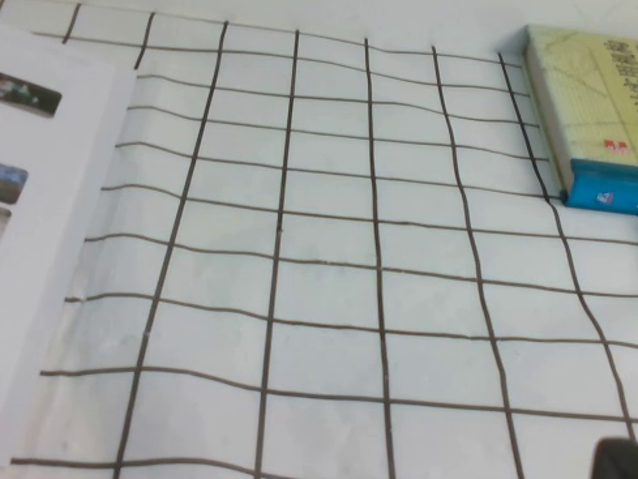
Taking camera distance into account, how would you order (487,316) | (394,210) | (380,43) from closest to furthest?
(487,316), (394,210), (380,43)

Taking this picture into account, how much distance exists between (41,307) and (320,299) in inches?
4.57

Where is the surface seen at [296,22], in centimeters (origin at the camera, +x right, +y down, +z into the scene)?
(-1.5, -15.0, 56.3)

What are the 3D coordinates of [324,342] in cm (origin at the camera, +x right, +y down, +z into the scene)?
(0.2, 4.3, 33.1)

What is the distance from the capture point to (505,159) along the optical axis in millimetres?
466

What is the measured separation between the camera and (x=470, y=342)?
13.46 inches

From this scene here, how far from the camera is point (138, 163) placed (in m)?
0.413

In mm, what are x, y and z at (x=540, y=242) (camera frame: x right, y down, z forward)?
(114, 1, 407)

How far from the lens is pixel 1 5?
1.752 feet

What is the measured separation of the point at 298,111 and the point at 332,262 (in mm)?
138

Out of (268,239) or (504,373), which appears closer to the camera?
(504,373)

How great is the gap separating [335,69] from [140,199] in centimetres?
18.9

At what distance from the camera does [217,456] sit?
11.00 inches

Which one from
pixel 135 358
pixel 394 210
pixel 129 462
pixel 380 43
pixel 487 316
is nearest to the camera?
pixel 129 462

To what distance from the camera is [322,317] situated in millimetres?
342

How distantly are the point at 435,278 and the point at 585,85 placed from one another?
0.684ft

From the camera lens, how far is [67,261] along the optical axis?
346 millimetres

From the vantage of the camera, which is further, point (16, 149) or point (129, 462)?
point (16, 149)

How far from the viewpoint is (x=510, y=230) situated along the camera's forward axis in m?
0.412

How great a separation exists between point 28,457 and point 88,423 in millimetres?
23

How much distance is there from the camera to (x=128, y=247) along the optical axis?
1.183ft

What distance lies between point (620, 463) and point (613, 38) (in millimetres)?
524

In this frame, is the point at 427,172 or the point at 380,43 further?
the point at 380,43
